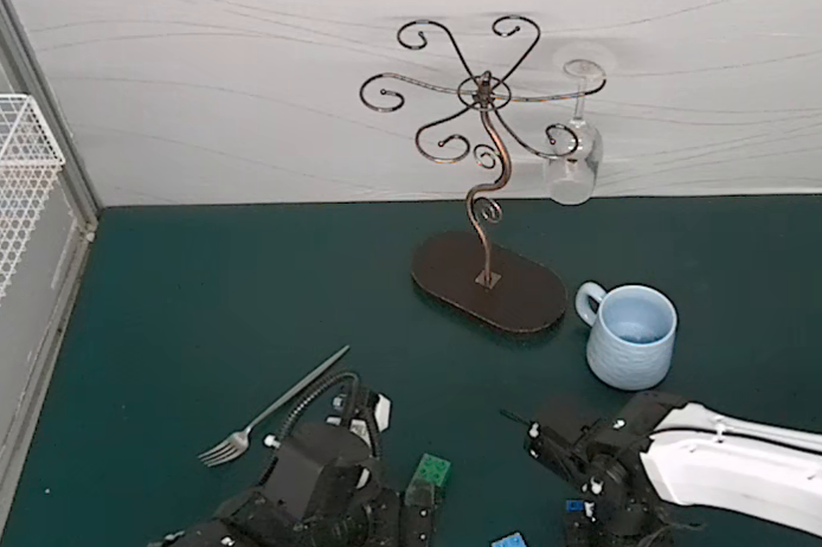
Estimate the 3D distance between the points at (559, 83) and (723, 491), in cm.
47.5
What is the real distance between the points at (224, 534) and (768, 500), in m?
0.377
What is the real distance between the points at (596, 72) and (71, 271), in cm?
78.4
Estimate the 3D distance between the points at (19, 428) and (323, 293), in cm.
40.3
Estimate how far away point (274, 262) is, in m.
1.153
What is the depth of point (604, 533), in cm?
76.2
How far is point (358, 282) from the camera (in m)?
1.155
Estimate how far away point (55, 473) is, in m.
0.991
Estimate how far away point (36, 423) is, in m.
1.017
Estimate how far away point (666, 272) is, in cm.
119.0
